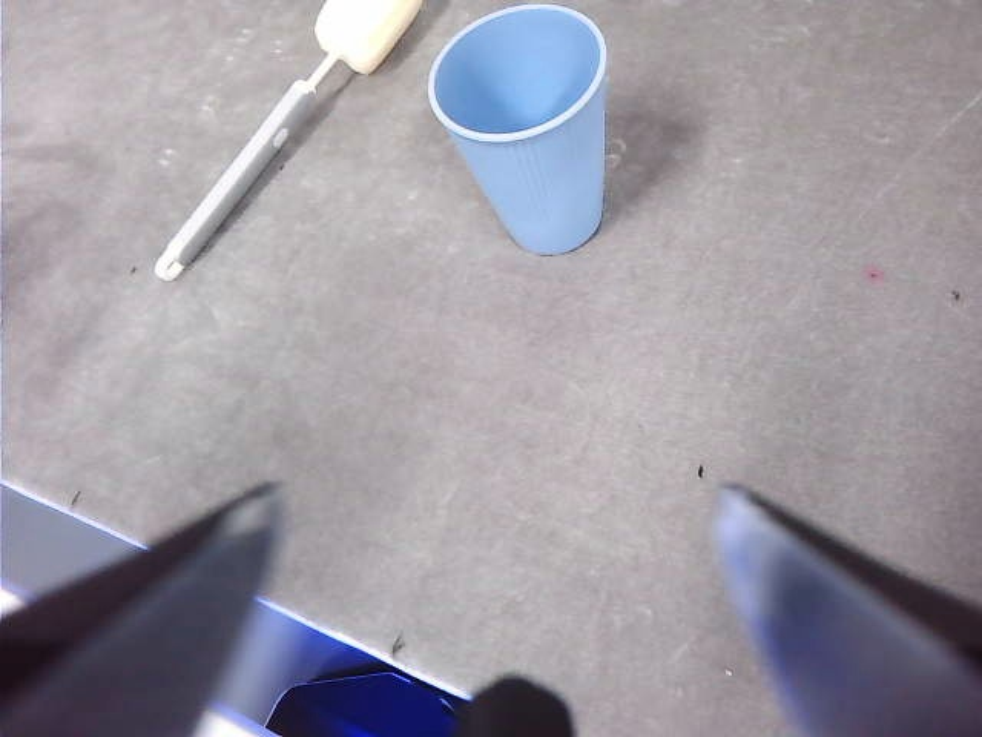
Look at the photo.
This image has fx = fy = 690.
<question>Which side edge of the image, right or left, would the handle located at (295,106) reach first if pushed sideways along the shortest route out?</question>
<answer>left</answer>
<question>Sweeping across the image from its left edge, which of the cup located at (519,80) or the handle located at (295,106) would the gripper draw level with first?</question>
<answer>the handle</answer>
